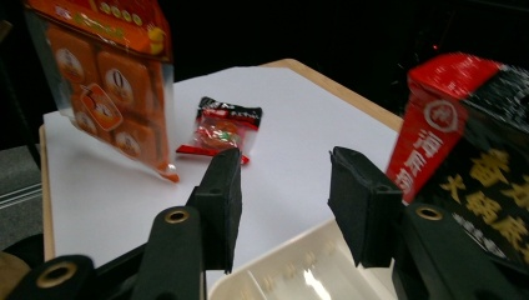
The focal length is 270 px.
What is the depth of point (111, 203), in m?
0.338
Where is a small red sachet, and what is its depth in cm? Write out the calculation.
Position in the image: (222, 131)
Endpoints: (194, 125), (255, 138)
Apparent span = sqrt((255 - 194)**2 + (138 - 125)**2) = 62 px
Real span ~ 10.3 cm
Depth = focal length * real span / apparent span = 270 * 10.3 / 62 = 44.9 cm
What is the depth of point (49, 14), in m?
0.274
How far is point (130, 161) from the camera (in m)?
0.396
